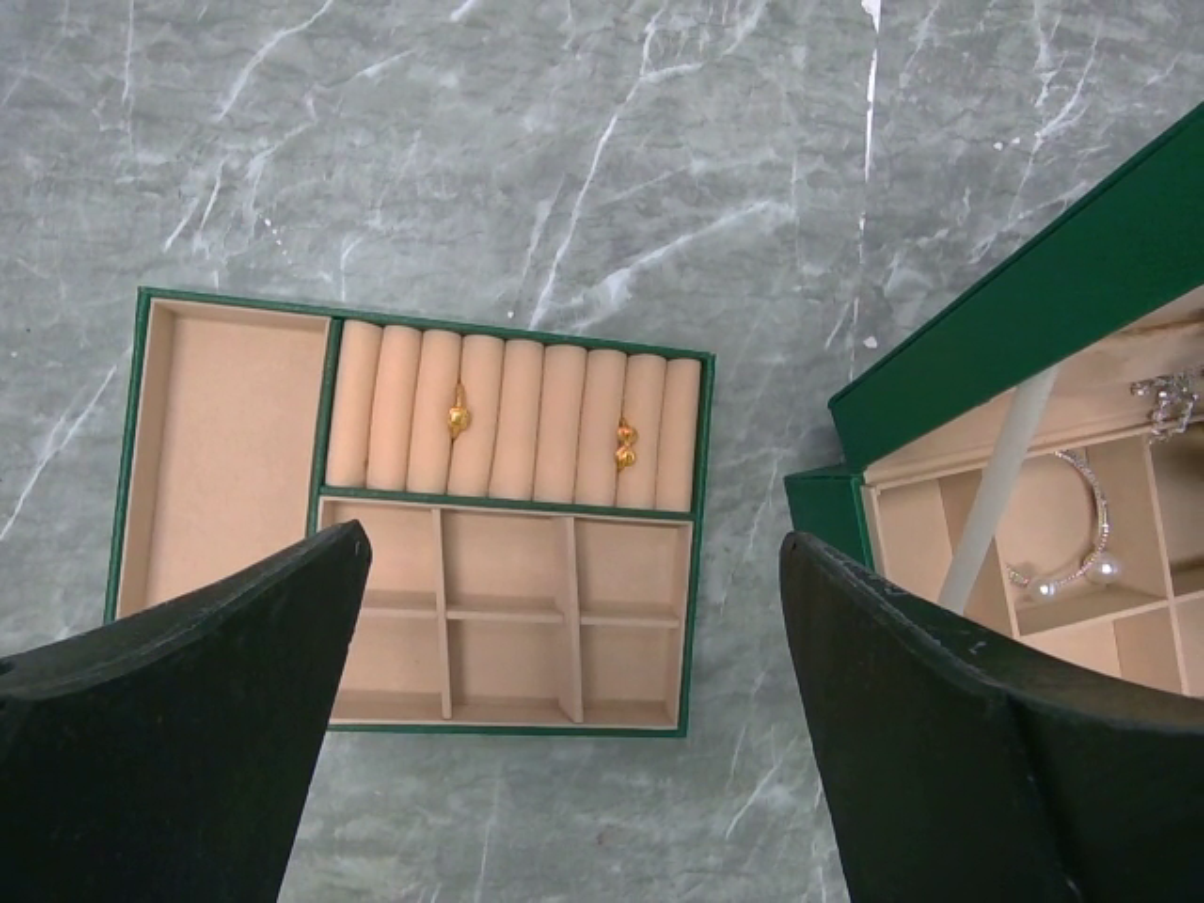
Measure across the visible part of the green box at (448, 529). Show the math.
Physical size ≈ 21.5 cm
Opposite edges: (119, 495), (699, 556)
Size in pixels = √((699 - 119)² + (556 - 495)²) = 583 px
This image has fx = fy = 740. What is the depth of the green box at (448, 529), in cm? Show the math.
Depth = focal length × physical size / size in pixels = 740 × 21.5 / 583 = 27.3 cm
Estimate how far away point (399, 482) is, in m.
0.277
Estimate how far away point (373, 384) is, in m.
0.279
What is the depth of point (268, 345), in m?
0.286
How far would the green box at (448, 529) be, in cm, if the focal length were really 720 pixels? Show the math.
Depth = focal length × physical size / size in pixels = 720 × 21.5 / 583 = 26.6 cm
